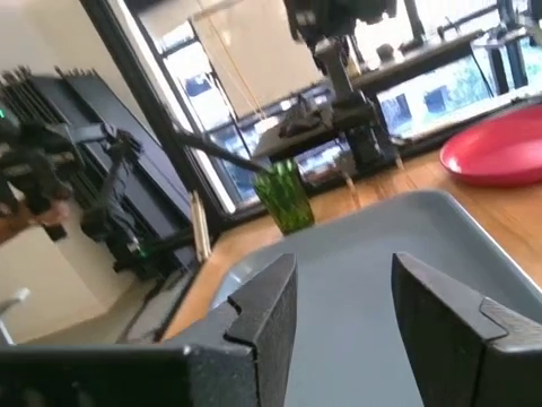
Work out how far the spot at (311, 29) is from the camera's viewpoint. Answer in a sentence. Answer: The camera is separated from the spot at (311, 29) by 20 inches.
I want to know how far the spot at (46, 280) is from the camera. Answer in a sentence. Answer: In camera coordinates, the spot at (46, 280) has a depth of 115 inches.
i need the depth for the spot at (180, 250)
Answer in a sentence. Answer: The spot at (180, 250) lies at roughly 35 inches from the camera.
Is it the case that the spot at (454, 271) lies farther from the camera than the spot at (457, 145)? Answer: no
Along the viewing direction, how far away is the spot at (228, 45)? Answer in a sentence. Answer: From the viewpoint of this photo, the spot at (228, 45) is 135 inches away.
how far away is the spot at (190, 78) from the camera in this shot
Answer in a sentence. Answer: Relative to the camera, the spot at (190, 78) sits at a depth of 148 inches.
